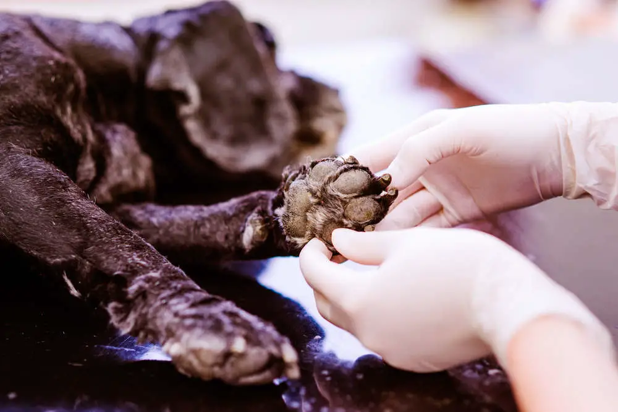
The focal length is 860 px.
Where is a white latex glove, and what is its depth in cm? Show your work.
Pixel: (436, 294)
Edges: (305, 277), (602, 324)
Size in pixels = √((602 - 305)² + (324 - 277)²) = 301 px
Physical size ≈ 17.0 cm
Distance = focal length · physical size / size in pixels = 860 · 17.0 / 301 = 48.6 cm
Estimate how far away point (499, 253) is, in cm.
48.0
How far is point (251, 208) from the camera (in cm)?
67.0
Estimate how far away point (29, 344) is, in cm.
55.5
